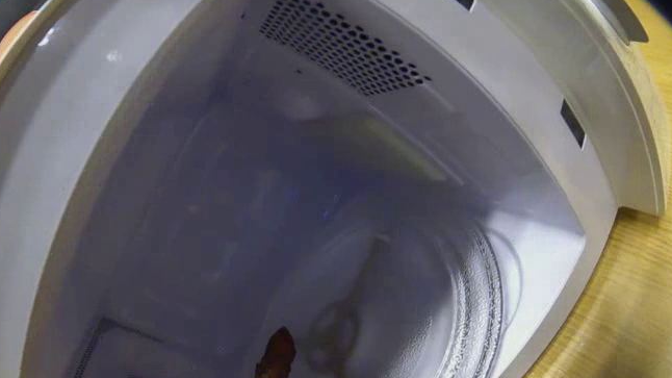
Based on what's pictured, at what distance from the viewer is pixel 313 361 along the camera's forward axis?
9.11 inches

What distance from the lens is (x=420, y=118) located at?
0.14 metres

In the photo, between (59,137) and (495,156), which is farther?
(495,156)

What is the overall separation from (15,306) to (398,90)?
0.15m

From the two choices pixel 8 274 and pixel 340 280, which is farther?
pixel 340 280

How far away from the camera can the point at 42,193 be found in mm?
52

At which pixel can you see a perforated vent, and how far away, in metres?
(344, 42), 0.112 metres

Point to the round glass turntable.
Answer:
(459, 338)

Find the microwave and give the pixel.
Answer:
(84, 182)

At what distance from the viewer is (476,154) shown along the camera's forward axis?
14.4 centimetres

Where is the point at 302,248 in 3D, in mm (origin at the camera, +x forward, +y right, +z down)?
(330, -33, 67)

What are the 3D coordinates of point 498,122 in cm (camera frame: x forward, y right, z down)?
(11.1, 5.9, -3.0)

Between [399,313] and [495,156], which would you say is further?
[399,313]

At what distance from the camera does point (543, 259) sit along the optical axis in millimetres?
148

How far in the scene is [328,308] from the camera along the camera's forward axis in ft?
0.85

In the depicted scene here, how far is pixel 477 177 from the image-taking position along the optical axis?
0.534ft

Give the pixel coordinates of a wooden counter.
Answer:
[667, 318]

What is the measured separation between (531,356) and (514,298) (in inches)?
1.44

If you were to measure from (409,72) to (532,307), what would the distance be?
5.12 inches

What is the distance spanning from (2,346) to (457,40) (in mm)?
163

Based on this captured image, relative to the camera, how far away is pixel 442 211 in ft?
0.71
